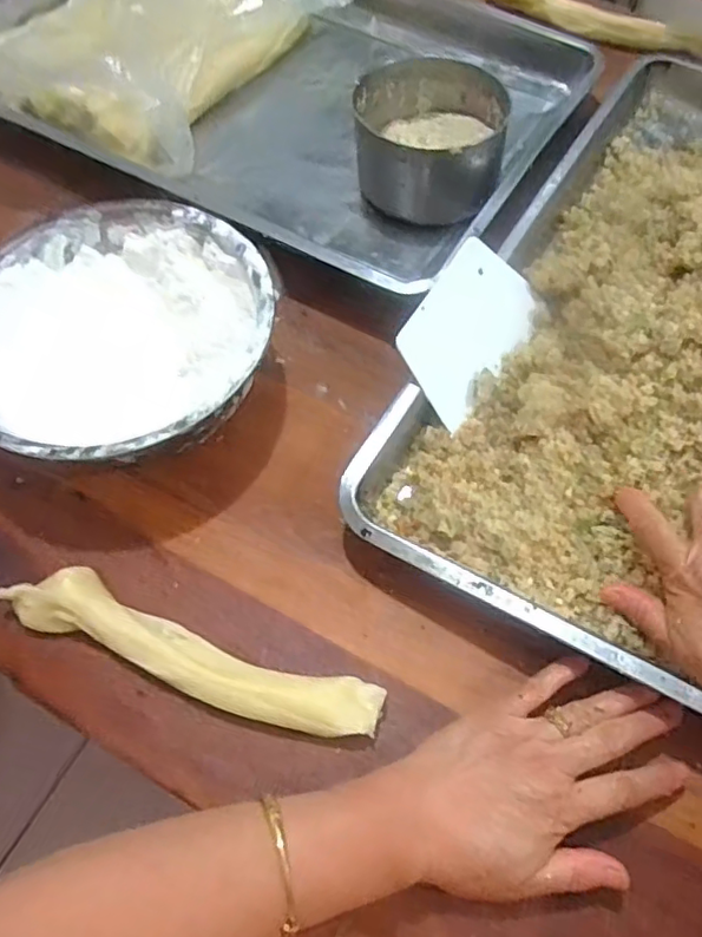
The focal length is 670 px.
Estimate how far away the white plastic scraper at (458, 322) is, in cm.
52.0
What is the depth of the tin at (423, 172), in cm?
62.3
